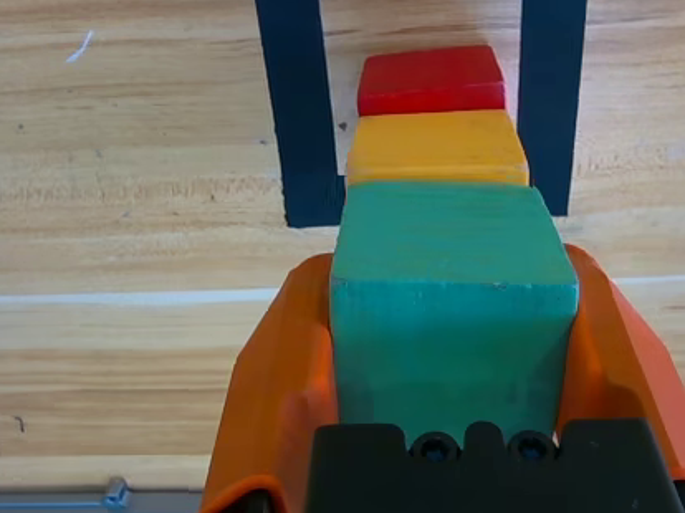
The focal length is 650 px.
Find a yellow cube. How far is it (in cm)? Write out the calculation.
Location: (464, 144)
Endpoints: (353, 147), (520, 147)
Span in the image = 520 − 353 = 167 px
Real span ≈ 3.8 cm
Depth = focal length × real span ÷ span in the image = 650 × 3.8 ÷ 167 = 14.8 cm
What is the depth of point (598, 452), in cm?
7.6
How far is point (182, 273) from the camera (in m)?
0.252
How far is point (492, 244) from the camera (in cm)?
11.6
